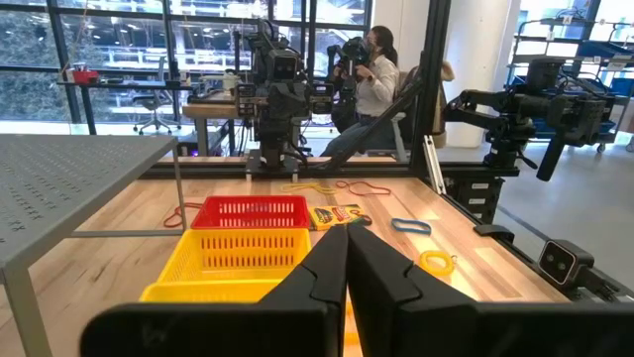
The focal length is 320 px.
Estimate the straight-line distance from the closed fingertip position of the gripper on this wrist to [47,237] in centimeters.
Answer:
19.7

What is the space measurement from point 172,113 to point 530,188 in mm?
3994

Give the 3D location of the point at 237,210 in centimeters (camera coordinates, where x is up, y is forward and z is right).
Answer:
(-4.6, 51.0, -13.0)

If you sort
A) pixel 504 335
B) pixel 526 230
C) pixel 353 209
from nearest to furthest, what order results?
pixel 504 335
pixel 353 209
pixel 526 230

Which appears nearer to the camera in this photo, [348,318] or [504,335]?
[504,335]

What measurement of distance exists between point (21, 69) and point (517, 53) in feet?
19.597

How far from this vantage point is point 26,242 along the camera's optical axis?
7.18 inches

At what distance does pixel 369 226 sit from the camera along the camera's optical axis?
0.549 meters

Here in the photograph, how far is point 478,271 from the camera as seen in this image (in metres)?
0.436

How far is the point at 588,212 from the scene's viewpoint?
8.784 feet

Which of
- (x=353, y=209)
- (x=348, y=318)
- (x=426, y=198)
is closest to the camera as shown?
(x=348, y=318)

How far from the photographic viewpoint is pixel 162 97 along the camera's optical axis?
374.3cm

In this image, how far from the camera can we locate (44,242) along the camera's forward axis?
19.3 centimetres

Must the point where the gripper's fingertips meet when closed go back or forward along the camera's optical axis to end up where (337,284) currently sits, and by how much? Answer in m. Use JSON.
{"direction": "back", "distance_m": 0.045}

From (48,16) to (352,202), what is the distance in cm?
466.4

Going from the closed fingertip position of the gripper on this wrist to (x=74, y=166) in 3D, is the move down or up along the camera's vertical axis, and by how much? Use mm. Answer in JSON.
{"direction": "up", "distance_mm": 34}

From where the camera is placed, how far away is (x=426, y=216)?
0.595 m

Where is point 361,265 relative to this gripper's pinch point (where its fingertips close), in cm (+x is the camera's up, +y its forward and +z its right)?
(-0.2, -2.8, 0.1)

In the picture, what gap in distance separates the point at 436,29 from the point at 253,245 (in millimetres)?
601

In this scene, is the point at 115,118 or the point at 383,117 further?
the point at 115,118

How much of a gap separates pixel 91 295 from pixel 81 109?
4.484m

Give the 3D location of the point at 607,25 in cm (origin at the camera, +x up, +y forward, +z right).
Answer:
(191.3, 389.8, 353.7)

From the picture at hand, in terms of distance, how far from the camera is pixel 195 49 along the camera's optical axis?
374.3cm

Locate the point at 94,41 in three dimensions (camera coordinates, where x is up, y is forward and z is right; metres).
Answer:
(1.617, 3.655, -2.588)

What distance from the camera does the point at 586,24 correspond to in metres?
3.896

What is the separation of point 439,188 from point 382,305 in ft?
2.282
